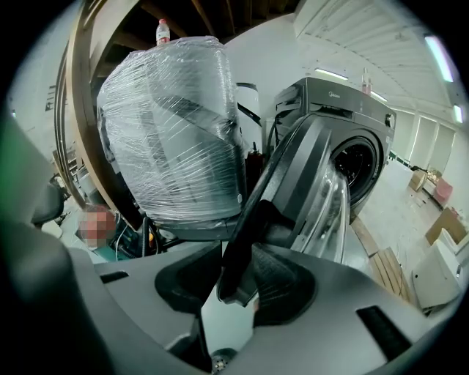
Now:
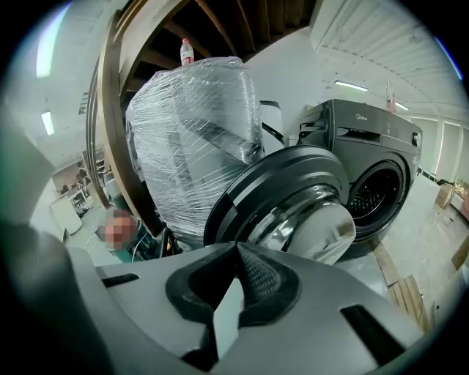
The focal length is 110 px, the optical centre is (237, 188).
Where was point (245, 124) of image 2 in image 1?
[220, 100]
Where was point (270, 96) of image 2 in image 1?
[248, 79]
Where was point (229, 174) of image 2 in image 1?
[204, 151]
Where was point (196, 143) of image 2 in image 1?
[169, 121]
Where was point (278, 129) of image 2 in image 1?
[255, 111]
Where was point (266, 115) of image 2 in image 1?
[243, 96]
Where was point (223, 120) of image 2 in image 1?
[197, 96]
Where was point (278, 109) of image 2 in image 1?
[255, 91]
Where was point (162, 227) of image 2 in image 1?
[142, 218]
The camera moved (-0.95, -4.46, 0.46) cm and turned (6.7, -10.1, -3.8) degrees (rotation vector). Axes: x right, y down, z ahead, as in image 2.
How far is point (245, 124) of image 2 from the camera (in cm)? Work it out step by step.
Match in image 1: (220, 100)
Lens distortion: too large to triangulate
Depth ≈ 38.5 cm
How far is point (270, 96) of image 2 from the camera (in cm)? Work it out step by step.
Match in image 1: (248, 79)
Lens distortion: too large to triangulate
Depth ≈ 124.4 cm
